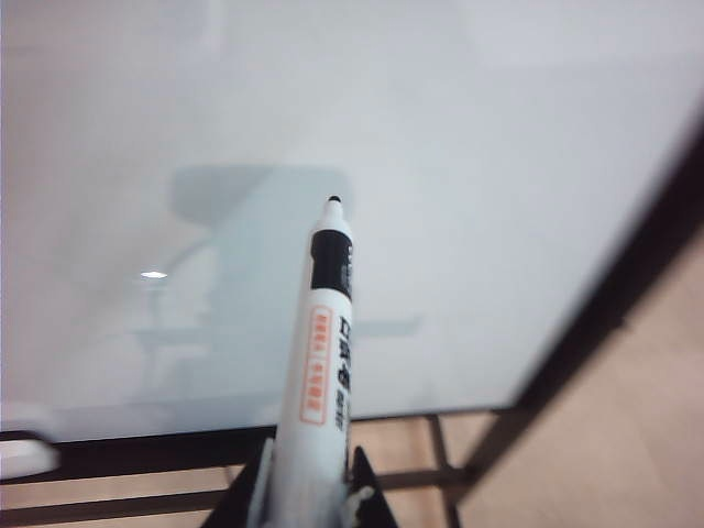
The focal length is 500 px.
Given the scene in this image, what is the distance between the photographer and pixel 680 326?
1.38 meters

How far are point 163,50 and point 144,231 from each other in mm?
107

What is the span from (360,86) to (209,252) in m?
0.13

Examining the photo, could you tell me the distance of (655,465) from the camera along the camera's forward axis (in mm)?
1158

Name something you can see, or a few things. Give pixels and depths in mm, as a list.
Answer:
- marker pen (321,375): 107 mm

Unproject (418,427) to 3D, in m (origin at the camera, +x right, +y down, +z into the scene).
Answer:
(0.142, 0.390, 1.185)

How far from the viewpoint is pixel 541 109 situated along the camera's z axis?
21.3cm

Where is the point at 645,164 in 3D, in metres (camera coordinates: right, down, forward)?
(0.141, -0.048, 0.248)

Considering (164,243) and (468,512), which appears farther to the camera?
(468,512)

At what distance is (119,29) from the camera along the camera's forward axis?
6.59 inches

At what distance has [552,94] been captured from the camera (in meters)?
0.21

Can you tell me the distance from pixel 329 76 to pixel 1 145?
0.447 feet

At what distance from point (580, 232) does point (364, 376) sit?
22.9 centimetres

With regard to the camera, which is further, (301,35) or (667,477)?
(667,477)

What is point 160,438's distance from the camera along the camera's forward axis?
0.53m

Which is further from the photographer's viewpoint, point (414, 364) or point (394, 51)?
point (414, 364)

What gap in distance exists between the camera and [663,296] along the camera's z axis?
1.43m

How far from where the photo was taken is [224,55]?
0.588 feet
